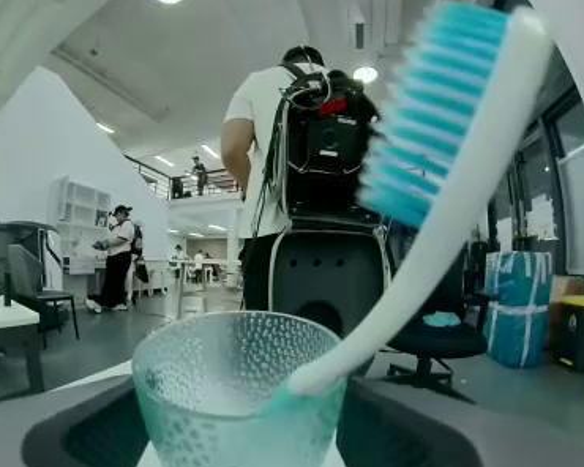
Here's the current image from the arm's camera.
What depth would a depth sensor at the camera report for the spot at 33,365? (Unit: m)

0.53 m

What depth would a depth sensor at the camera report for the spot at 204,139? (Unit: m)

6.76 m

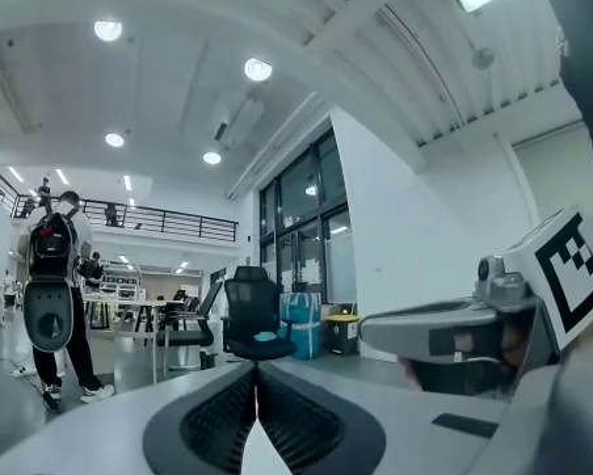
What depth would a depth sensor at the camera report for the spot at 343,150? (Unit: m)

3.60 m

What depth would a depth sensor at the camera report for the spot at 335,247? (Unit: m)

3.89 m

